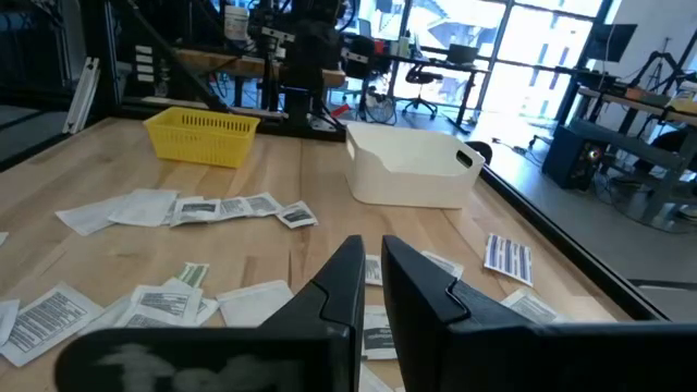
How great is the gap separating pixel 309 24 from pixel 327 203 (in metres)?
0.273

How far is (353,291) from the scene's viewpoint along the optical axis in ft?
0.232

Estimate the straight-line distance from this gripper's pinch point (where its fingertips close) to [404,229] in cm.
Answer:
36.5

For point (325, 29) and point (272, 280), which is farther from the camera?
point (325, 29)

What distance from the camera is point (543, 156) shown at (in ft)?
12.479

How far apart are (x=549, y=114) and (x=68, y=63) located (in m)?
4.693

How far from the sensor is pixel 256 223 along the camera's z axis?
424 mm

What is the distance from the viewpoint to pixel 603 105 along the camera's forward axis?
11.282 ft

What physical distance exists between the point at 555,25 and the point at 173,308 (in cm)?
478.0

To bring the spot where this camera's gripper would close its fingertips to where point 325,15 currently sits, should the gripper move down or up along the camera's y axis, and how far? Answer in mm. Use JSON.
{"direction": "up", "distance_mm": 296}

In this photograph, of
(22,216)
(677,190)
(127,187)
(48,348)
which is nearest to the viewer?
(48,348)

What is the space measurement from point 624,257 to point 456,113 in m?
2.470

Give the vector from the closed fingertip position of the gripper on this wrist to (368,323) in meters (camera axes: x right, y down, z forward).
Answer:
(0.008, 0.092, 0.195)

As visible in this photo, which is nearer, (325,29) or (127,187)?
(127,187)

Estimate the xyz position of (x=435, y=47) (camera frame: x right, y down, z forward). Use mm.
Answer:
(1009, -1688, 4048)

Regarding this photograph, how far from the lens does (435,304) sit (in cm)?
6.6

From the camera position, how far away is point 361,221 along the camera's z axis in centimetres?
46.8

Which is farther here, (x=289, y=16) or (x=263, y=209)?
(x=289, y=16)

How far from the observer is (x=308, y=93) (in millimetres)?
720

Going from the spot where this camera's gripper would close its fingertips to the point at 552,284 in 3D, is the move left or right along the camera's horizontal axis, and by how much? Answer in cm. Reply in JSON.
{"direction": "right", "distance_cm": 22.4}

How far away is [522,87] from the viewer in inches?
163.75

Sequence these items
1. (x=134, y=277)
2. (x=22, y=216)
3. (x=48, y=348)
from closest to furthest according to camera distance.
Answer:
(x=48, y=348)
(x=134, y=277)
(x=22, y=216)

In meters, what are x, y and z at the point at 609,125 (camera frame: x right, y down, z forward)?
(2.566, -0.677, 3.440)

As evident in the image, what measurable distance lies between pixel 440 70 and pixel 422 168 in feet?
12.488

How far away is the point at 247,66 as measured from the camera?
4.994ft

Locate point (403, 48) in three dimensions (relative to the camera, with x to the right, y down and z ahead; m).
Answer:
(0.634, -1.638, 3.960)

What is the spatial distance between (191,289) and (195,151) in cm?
28.2
